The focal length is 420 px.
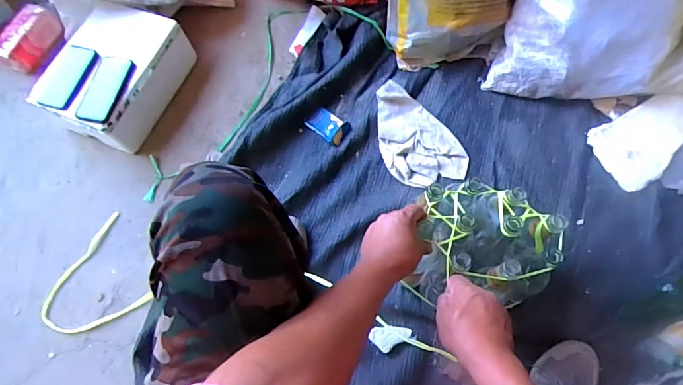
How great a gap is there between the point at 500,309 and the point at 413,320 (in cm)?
34.9

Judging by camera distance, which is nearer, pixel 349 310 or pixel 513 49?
pixel 349 310

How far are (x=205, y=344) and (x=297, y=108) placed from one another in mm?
679

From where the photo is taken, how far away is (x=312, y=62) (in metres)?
1.089

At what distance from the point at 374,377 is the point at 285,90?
69.8 centimetres

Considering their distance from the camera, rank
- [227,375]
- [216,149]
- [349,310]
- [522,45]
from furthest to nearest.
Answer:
[216,149] > [522,45] > [349,310] > [227,375]

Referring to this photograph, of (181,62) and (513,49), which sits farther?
(181,62)

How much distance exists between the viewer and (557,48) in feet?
2.854

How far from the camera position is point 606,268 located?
2.759 ft

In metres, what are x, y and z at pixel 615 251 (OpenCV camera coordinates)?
(0.563, 0.120, 0.854)

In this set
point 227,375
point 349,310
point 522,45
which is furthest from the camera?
point 522,45

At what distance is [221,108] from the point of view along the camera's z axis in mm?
1068

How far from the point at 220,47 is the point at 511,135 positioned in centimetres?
79.1

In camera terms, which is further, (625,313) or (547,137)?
(547,137)

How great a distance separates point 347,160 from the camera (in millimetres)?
955

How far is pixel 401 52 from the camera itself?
3.335 feet

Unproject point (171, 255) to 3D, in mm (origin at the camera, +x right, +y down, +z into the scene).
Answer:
(-156, 58, 382)

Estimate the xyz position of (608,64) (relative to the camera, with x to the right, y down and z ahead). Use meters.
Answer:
(0.542, -0.260, 0.846)

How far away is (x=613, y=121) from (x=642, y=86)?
85mm

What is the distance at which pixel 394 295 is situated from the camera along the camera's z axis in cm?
84.9

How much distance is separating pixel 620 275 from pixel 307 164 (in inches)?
27.16

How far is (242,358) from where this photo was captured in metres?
0.340

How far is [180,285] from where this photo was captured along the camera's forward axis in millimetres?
381
